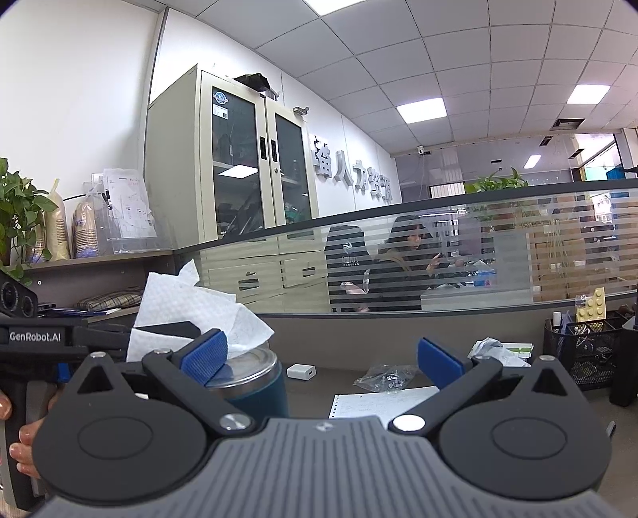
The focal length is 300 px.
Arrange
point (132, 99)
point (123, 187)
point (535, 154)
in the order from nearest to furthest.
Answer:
point (123, 187)
point (132, 99)
point (535, 154)

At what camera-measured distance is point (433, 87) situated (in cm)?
250.5

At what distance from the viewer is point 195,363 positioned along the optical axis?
0.101 m

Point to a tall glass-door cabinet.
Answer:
(247, 159)

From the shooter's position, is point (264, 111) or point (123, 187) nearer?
point (123, 187)

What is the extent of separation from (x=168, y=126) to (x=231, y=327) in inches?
45.05

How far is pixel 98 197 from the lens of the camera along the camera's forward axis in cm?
73.4

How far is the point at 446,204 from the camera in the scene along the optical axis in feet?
1.622

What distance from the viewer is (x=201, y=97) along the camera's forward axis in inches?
35.42

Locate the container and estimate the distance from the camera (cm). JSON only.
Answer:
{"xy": [255, 379], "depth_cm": 11.9}

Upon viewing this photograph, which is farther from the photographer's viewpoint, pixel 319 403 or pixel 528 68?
pixel 528 68

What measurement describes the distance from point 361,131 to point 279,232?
338.0cm

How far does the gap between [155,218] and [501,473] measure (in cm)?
116.7

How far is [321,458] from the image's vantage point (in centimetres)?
4.4

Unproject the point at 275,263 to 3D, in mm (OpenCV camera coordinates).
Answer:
(-113, -6, 714)

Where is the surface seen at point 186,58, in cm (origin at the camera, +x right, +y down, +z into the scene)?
(-78.4, -119.1, 125.9)

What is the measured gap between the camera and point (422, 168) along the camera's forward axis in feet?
14.706

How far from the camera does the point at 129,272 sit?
99.8 cm

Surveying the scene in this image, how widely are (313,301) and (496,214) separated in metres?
0.425
